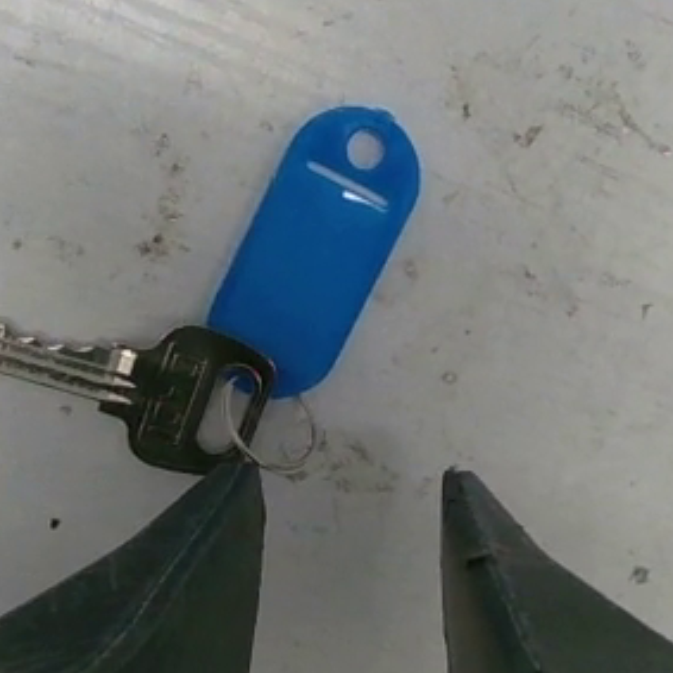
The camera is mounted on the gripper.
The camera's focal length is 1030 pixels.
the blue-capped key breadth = 2.1 cm
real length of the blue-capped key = 4.2 cm
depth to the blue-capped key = 16.2 cm
